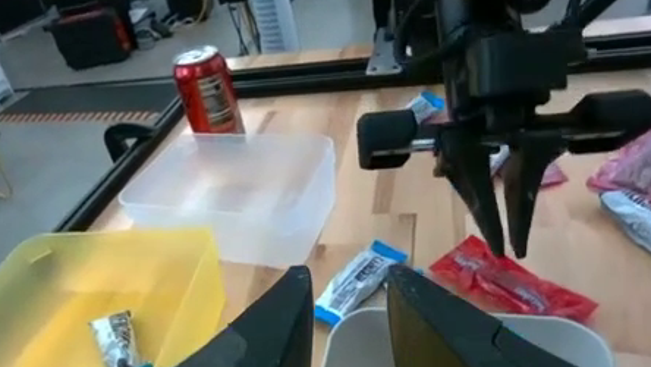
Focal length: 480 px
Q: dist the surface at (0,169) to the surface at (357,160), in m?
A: Just about 2.776 metres.
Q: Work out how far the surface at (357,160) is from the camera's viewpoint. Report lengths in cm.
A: Roughly 54.5 centimetres from the viewpoint.
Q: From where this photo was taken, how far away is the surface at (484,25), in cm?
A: The camera is 31.8 centimetres from the surface at (484,25).
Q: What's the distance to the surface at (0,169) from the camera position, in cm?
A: Roughly 259.8 centimetres from the viewpoint.
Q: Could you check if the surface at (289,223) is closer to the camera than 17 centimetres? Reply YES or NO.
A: NO
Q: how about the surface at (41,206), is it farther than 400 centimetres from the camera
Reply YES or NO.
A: NO
